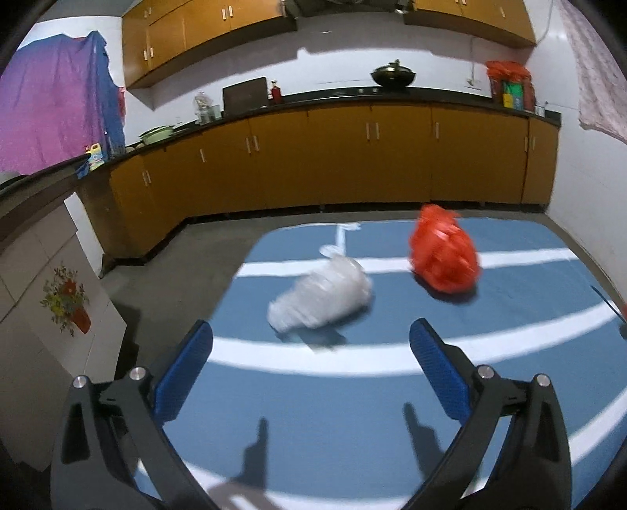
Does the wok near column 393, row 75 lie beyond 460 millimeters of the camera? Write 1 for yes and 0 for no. 1
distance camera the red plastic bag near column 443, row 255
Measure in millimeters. 211 millimeters
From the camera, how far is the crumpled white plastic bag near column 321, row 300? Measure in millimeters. 203 millimeters
